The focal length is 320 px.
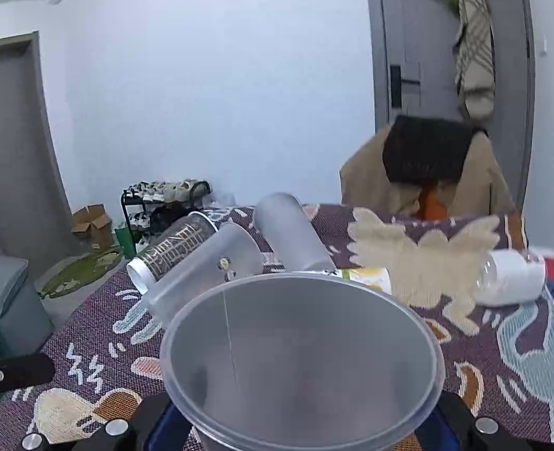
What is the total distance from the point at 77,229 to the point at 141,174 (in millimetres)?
829

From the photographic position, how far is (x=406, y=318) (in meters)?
0.096

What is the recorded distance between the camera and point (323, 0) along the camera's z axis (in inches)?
55.47

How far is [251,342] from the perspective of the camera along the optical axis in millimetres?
121

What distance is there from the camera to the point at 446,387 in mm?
241

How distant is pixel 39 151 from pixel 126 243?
1158 millimetres

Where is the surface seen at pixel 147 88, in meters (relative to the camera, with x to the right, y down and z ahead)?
(-0.863, -0.943, 1.902)

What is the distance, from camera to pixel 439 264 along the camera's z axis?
1.405ft

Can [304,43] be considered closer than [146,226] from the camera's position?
Yes

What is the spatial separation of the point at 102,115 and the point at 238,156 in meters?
1.178

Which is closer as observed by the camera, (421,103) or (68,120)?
(421,103)

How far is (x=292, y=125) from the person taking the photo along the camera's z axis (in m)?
1.756

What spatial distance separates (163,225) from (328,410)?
2.094 m

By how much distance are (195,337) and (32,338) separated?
1774 millimetres

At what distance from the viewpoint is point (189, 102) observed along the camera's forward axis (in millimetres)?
1872

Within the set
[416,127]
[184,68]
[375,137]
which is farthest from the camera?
[184,68]

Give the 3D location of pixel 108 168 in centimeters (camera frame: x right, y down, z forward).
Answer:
(-132.5, -49.0, 227.5)

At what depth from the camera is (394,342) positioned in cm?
9.9

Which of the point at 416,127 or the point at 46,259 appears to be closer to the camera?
the point at 416,127

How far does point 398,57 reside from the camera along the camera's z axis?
1419mm

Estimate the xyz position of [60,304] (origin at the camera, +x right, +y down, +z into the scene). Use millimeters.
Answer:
(-1502, 470, 1798)

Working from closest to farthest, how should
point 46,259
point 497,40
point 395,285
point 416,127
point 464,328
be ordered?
point 464,328, point 395,285, point 416,127, point 497,40, point 46,259

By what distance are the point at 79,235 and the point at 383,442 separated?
295.0cm
